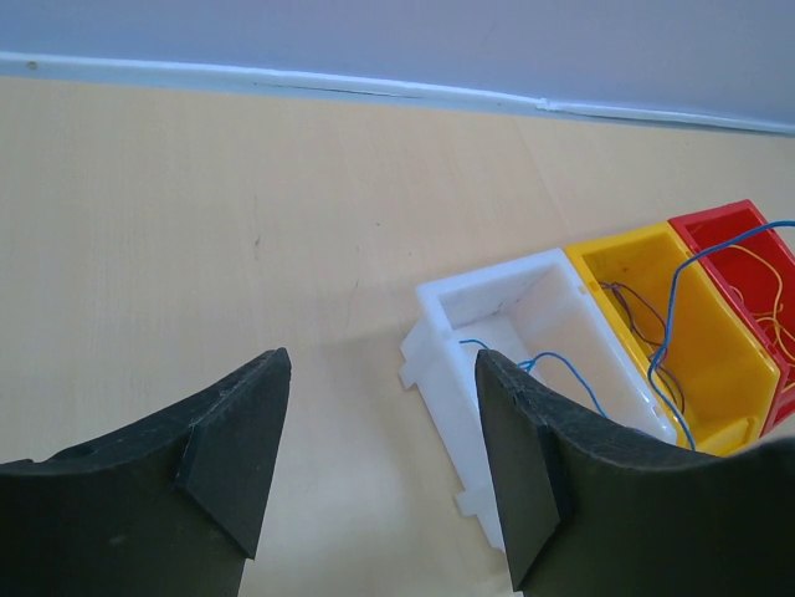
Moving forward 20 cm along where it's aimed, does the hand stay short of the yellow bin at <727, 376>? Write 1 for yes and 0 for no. 0
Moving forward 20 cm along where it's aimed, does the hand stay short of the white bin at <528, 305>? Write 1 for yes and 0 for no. 0
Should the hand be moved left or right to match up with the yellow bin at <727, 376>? Right, no doubt.
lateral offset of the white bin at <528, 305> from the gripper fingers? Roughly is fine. 10 cm right to line up with the white bin at <528, 305>.
